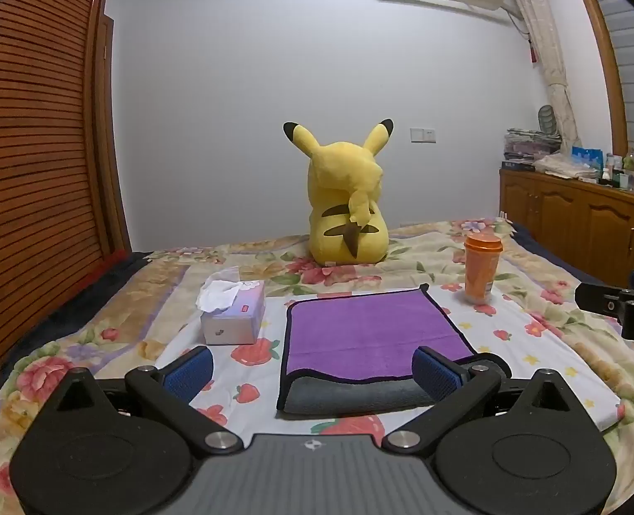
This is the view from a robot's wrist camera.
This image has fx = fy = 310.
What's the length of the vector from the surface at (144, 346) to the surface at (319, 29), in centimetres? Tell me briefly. Approximately 189 cm.
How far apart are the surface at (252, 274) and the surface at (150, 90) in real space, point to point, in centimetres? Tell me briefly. Straight line: 155 cm.
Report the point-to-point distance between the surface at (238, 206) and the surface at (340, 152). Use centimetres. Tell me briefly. Close to 115 cm.
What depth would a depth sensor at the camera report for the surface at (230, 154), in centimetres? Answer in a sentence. Its depth is about 171 cm.
